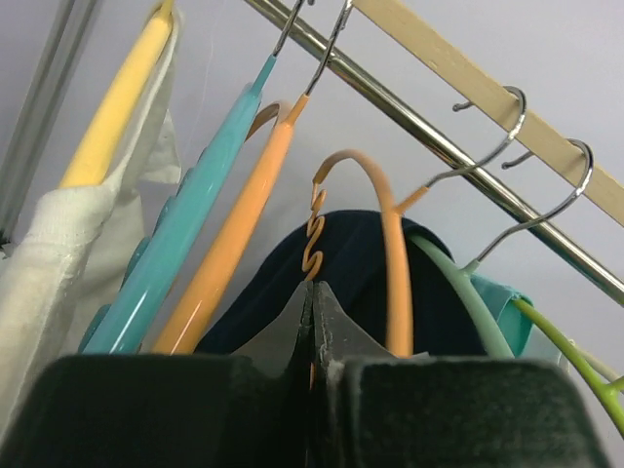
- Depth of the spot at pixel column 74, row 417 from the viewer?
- About 0.031 m.
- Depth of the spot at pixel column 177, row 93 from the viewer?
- About 0.494 m.
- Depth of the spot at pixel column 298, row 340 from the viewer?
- About 0.087 m.
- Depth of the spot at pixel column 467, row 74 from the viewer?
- About 0.167 m.
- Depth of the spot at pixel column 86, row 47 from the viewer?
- About 0.522 m.
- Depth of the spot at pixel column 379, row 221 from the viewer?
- About 0.269 m.
